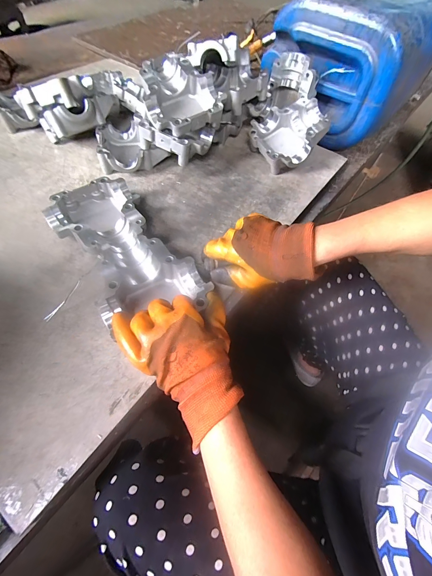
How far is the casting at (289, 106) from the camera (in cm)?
56.1
